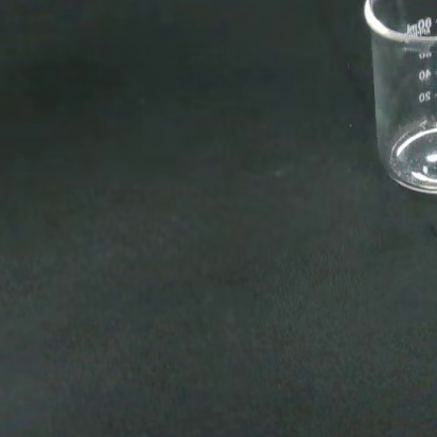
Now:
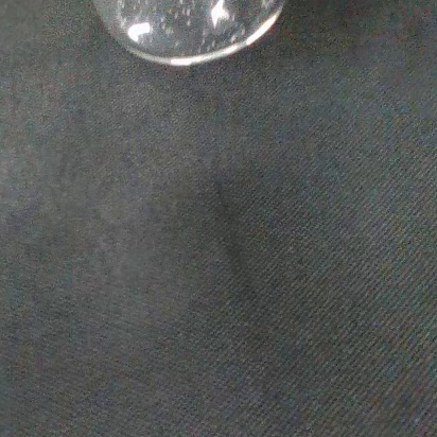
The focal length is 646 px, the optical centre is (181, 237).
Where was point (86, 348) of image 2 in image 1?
[411, 395]
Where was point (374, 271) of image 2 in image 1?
out of view
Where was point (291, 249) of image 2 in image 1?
out of view
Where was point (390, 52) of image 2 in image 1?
out of view
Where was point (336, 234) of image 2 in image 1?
out of view
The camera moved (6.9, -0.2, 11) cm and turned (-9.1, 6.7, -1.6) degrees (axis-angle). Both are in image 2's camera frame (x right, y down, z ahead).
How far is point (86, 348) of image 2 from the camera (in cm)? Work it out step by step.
Match in image 1: (411, 395)
Lens distortion: small
Without the rotation = (411, 395) rotated by (9.1, -6.7, 1.6) degrees = (321, 291)
Parallax in x = 321 − 86 = 235 px
Pixels from centre = 321 − 181 = 140 px
Depth = (focal length × move right − pixels from centre × move ahead) ÷ parallax = (646 × 6.9 − 140 × 11) ÷ 235 = (4457.4 − 1540) ÷ 235 = 2917.4 ÷ 235 = 12.4 cm
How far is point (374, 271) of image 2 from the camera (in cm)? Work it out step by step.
Match in image 1: out of view, so can't triangulate
Depth by eye ≈ 12.4 cm
